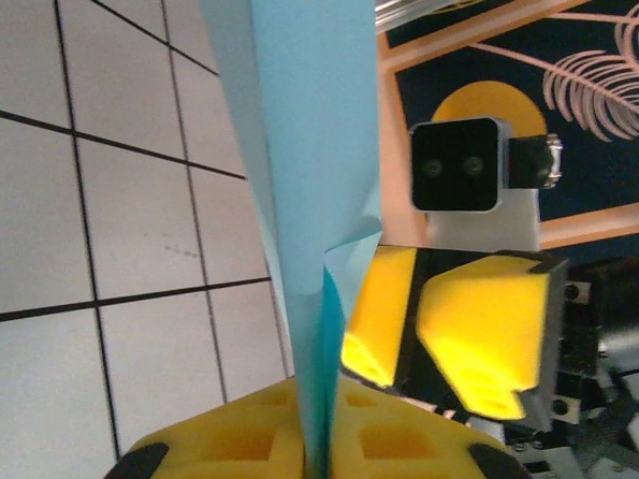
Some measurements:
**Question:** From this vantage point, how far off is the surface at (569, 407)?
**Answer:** Approximately 167 mm.

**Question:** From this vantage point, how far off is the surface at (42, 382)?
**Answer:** Approximately 198 mm.

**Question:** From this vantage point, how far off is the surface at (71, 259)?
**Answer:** Approximately 226 mm.

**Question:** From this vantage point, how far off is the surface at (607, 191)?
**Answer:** Approximately 623 mm.

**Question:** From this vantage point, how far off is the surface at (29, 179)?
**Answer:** Approximately 213 mm.

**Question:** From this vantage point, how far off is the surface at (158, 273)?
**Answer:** Approximately 283 mm.

